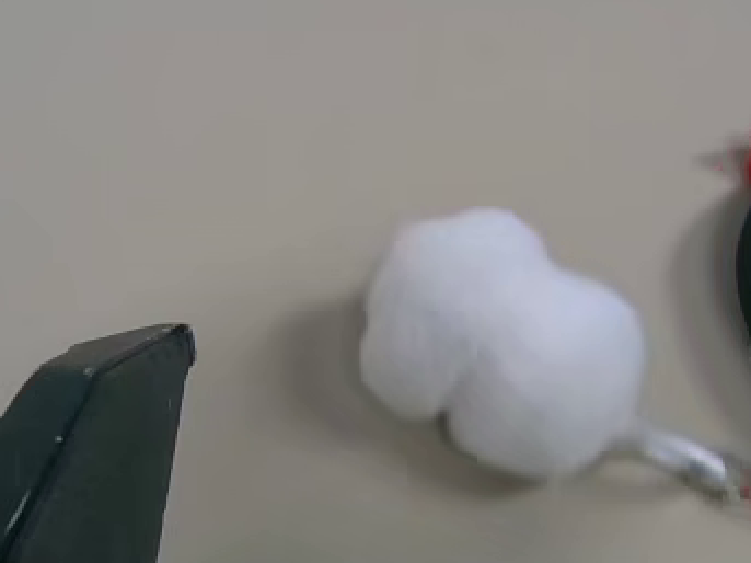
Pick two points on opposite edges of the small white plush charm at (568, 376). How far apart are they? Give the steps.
True span ≈ 9.4 cm
Opposite edges: (379, 272), (732, 467)
Span in pixels = √((732 - 379)² + (467 - 272)²) = 403 px
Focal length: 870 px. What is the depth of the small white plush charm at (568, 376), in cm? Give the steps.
Distance = focal length · true span / span in pixels = 870 · 9.4 / 403 = 20.3 cm
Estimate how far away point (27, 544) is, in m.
0.06
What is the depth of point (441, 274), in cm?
19.6
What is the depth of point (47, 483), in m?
0.07
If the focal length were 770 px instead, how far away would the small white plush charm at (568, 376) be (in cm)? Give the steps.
Distance = focal length · true span / span in pixels = 770 · 9.4 / 403 = 18.0 cm
